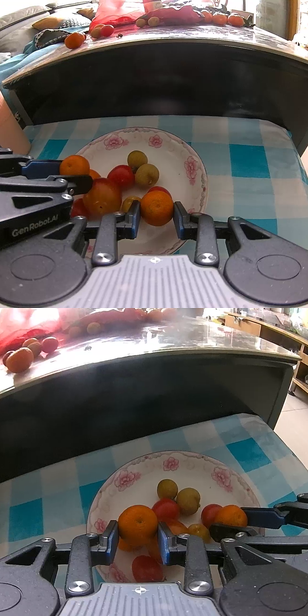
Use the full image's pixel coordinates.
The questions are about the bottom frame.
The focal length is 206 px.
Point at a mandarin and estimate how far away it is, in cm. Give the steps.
Pixel: (138, 524)
Endpoints: (124, 539), (152, 510)
Span in the image = √((152 − 124)² + (539 − 510)²) = 40 px
True span ≈ 3.0 cm
Distance = focal length × true span ÷ span in the image = 206 × 3.0 ÷ 40 = 15.4 cm
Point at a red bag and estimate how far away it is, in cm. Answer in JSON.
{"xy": [25, 324], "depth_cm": 40.1}
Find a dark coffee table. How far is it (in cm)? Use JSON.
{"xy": [114, 384], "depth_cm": 21.9}
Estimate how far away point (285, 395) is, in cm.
31.4
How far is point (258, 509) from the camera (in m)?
0.166
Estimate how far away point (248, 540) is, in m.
0.121
